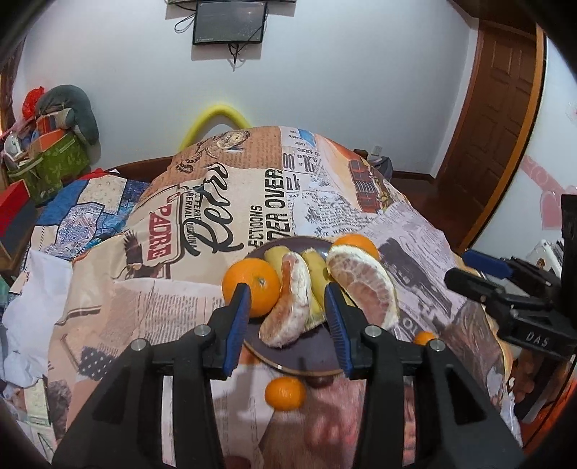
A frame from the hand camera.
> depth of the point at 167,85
about 37.7 in
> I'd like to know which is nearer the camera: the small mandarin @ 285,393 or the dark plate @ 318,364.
the small mandarin
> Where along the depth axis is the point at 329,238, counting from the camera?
about 14.2 in
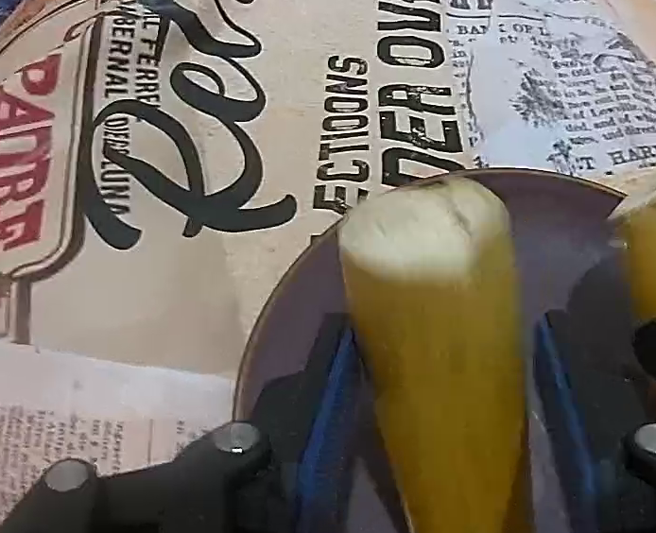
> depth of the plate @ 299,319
about 7.3 in
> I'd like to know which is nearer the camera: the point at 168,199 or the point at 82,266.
the point at 82,266
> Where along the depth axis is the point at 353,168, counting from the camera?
about 9.9 in
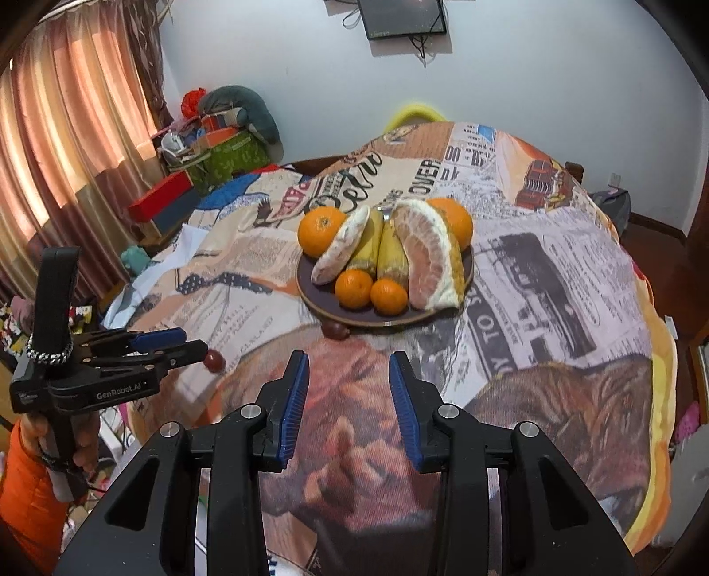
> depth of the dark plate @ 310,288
about 11.3 in
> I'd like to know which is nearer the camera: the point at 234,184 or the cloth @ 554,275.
the cloth @ 554,275
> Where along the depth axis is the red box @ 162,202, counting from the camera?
about 34.9 in
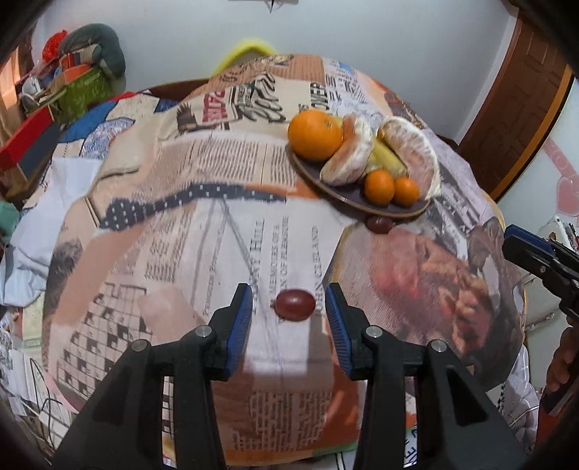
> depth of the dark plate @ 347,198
about 8.6 in
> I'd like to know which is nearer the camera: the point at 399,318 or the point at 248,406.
the point at 248,406
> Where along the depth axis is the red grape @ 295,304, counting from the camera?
about 5.4 in
